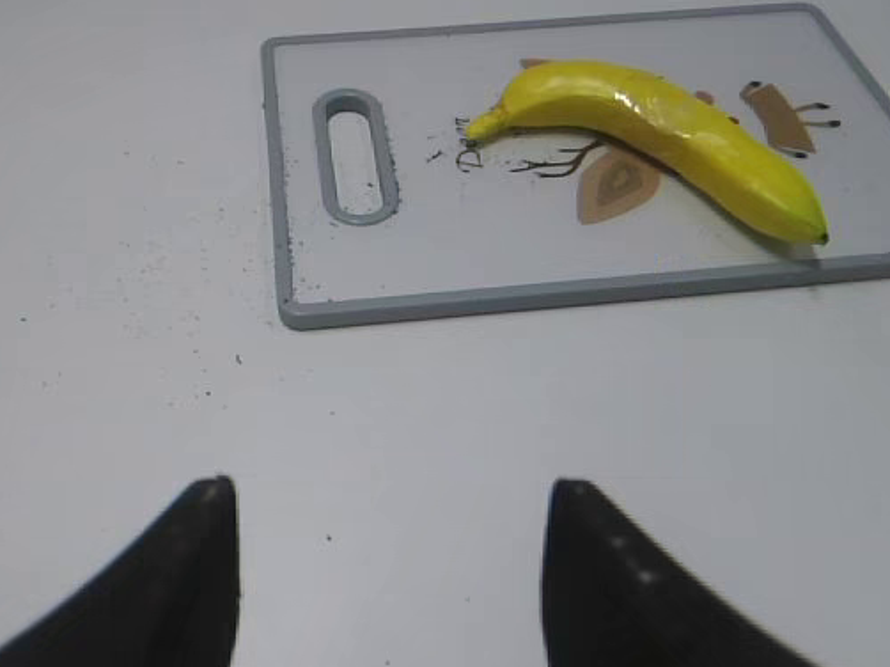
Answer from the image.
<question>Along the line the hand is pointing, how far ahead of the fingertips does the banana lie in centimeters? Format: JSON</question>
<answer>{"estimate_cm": 37.6}</answer>
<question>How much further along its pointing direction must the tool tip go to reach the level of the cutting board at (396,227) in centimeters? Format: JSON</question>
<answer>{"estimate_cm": 33.8}</answer>
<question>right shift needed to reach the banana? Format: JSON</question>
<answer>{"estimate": true}</answer>
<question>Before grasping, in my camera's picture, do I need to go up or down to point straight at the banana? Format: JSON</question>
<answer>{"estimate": "up"}</answer>
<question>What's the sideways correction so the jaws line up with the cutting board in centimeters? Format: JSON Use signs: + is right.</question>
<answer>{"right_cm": 0.7}</answer>
